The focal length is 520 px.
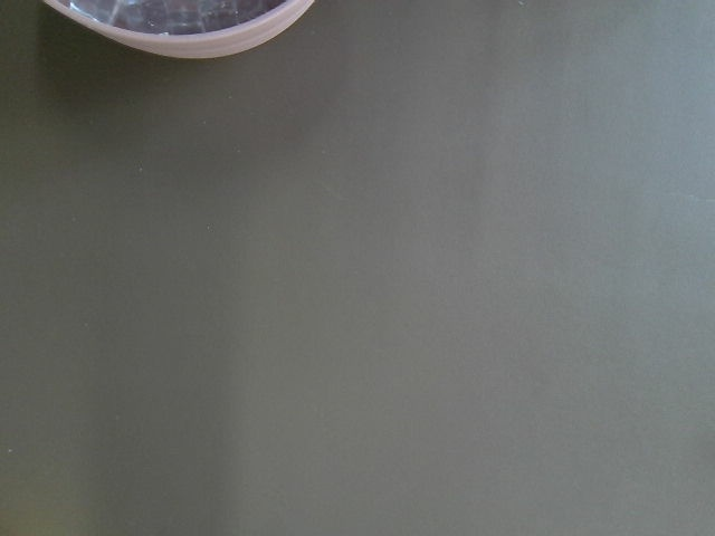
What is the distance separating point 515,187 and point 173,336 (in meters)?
0.25

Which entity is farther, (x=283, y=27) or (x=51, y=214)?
(x=51, y=214)

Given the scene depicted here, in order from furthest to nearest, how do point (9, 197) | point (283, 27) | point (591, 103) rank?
point (591, 103)
point (9, 197)
point (283, 27)

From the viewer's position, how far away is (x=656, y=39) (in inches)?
14.38

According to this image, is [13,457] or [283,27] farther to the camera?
[13,457]

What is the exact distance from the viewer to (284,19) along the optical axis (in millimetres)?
272

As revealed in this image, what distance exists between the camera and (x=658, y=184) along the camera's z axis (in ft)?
1.20

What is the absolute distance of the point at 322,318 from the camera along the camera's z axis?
34.9cm

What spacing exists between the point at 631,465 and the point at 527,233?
7.16 inches

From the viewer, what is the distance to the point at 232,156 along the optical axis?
1.125 ft

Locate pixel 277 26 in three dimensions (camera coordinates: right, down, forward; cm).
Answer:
(-4.3, -12.8, 27.6)

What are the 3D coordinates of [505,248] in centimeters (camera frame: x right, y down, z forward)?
(10.2, -1.2, 35.8)

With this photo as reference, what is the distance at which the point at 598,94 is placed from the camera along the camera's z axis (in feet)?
1.19

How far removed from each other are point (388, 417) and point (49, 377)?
0.734 feet

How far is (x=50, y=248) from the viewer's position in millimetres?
334

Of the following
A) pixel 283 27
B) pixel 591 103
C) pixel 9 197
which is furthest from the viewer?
pixel 591 103

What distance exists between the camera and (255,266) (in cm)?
34.5

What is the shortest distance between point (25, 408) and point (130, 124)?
0.645ft

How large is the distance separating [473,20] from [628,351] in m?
0.26

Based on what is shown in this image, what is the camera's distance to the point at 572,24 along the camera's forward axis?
1.182ft

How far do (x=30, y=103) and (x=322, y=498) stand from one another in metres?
0.32

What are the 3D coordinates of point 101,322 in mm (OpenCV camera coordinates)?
(-168, 36, 337)
